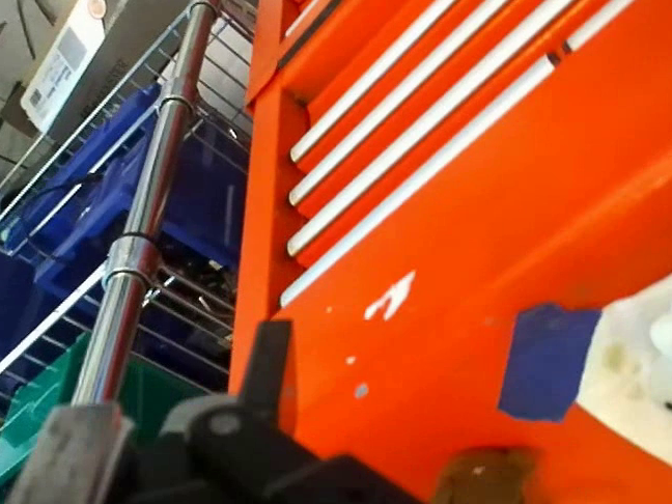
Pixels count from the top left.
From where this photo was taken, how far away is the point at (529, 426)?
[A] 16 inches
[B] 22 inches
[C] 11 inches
C
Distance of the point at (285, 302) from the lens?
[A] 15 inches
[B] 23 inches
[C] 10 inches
A
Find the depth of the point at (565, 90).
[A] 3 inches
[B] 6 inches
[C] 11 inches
C
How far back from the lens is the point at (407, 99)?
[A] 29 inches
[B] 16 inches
B
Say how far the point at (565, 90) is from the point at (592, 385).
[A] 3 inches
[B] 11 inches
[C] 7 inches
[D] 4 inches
D
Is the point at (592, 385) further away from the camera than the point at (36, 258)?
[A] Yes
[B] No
B
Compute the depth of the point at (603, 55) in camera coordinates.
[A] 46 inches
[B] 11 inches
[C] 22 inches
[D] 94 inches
B
